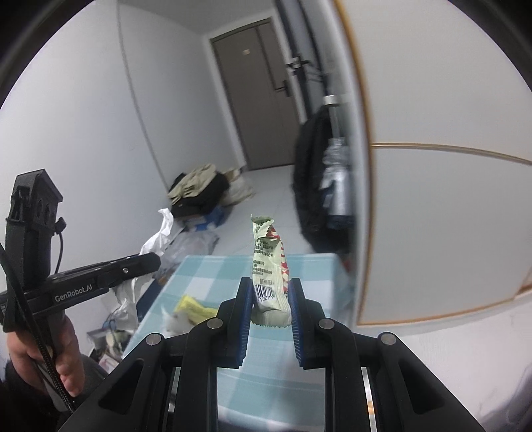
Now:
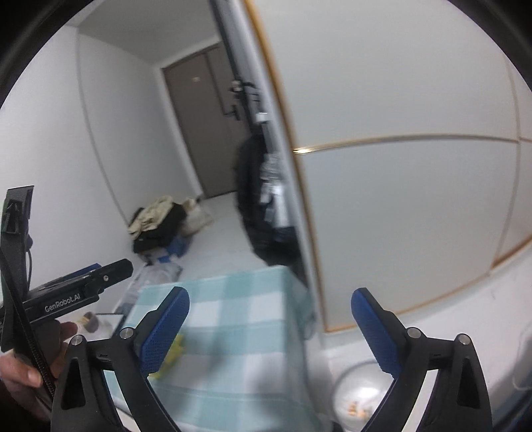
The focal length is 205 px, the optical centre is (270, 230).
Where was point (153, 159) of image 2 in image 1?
[199, 126]
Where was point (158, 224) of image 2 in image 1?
[199, 191]
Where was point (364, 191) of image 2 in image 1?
[428, 195]
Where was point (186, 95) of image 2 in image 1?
[235, 67]
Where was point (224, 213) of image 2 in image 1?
[266, 187]
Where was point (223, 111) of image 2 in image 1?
[274, 86]
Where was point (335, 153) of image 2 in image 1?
[408, 152]
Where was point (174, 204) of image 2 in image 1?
[216, 173]
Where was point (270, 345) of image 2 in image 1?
hidden
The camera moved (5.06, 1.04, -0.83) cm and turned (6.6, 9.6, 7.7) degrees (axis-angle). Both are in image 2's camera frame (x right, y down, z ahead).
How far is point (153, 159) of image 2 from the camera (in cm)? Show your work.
Same point in image 1: (199, 126)
Lens distortion: too large to triangulate
Estimated depth ≈ 177.2 cm
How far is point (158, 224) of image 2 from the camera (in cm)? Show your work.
Same point in image 1: (199, 191)
Lens distortion: too large to triangulate
Estimated depth ≈ 124.3 cm
